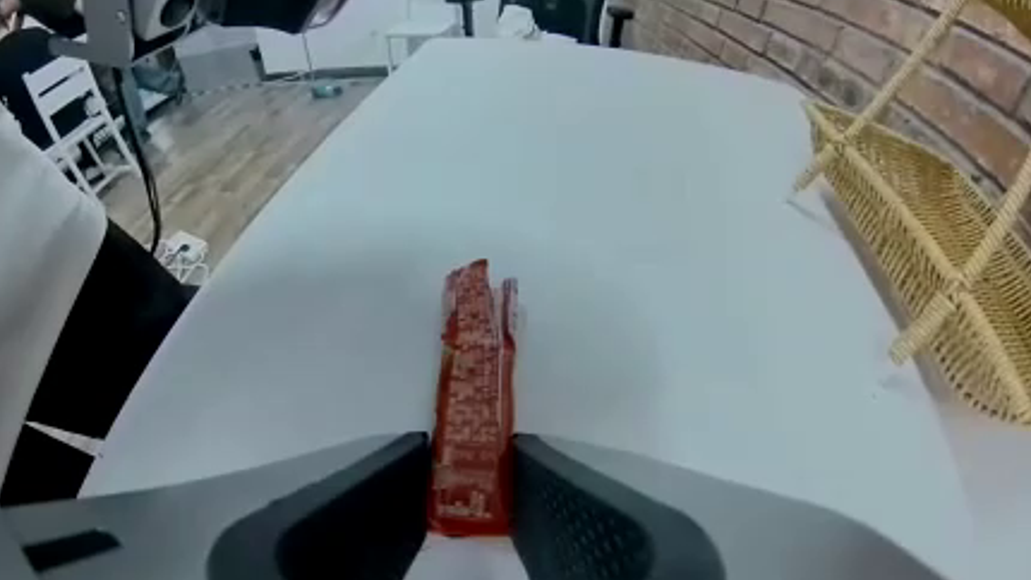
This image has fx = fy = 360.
The breadth of the red packet is about 2.4 centimeters.
From one end to the other, the red packet is roughly 9.2 centimeters.
The depth of the red packet is 11.0 centimeters.
